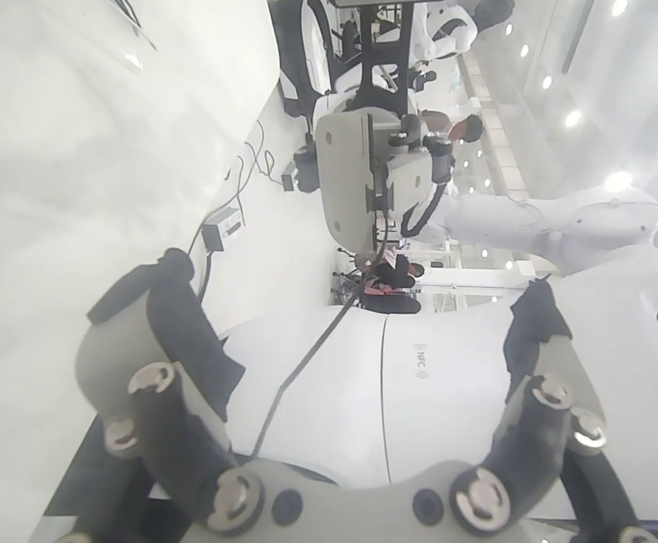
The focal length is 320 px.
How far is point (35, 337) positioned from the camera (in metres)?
0.238

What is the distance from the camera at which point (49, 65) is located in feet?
0.800

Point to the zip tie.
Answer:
(299, 367)

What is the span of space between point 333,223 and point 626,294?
31.6 cm

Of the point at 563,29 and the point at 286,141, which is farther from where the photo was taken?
the point at 563,29

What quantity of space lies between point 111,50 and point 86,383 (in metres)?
0.311

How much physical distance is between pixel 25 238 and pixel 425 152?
9.92 inches

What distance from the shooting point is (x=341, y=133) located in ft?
0.437

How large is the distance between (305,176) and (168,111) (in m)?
0.249

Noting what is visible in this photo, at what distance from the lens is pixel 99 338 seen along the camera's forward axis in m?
0.090

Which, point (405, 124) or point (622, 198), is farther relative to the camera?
point (622, 198)

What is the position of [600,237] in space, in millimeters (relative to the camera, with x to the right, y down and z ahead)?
(363, -45, 393)

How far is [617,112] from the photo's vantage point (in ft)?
12.447

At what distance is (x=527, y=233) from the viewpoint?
447 millimetres

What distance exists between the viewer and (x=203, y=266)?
4.767ft

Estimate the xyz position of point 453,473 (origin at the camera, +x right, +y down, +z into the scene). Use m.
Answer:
(0.025, 0.039, 0.061)

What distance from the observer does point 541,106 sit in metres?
4.800

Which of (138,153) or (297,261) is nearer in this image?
(138,153)
